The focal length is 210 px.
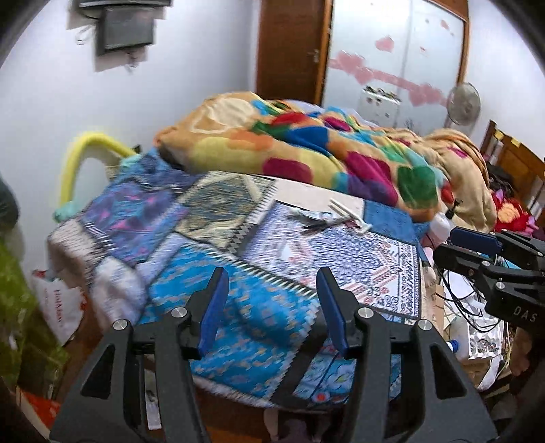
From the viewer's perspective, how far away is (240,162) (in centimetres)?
55.7

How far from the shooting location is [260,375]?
262 mm

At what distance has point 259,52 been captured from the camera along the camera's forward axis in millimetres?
2133

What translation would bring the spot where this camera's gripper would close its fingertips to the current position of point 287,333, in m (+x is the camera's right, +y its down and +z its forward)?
(0.020, 0.126, 0.135)

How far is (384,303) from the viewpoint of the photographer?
0.282 metres

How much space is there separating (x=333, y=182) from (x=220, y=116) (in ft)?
1.526

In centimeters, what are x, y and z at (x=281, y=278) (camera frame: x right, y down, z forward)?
(1.3, 8.9, 31.5)

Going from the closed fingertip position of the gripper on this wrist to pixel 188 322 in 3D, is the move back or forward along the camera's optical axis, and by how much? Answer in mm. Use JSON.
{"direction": "back", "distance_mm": 58}

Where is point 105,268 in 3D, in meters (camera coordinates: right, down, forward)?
(-0.287, 0.082, 0.265)

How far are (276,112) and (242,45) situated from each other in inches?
79.81

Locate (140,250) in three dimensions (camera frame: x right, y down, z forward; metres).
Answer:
(-0.244, 0.055, 0.324)

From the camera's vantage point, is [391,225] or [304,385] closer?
[304,385]

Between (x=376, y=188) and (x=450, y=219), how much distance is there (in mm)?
234

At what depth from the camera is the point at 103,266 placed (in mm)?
264

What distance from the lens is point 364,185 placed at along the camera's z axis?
0.518 metres

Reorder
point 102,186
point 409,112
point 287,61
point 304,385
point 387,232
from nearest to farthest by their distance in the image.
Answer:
point 304,385 < point 387,232 < point 102,186 < point 409,112 < point 287,61

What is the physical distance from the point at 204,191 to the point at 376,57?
213.6cm

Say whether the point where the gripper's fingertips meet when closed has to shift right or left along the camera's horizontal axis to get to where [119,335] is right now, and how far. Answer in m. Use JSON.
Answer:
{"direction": "left", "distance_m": 0.060}

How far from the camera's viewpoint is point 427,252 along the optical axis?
17.44 inches

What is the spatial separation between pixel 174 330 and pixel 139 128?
147.7 cm

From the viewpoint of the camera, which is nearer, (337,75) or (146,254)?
(146,254)

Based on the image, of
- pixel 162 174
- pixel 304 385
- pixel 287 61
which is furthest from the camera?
pixel 287 61

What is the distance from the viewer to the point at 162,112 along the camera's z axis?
4.057 ft

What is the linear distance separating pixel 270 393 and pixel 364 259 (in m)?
0.286

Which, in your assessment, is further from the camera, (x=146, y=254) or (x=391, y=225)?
(x=391, y=225)

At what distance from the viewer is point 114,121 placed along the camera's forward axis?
85.6cm

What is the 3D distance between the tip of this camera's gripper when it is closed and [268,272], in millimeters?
197
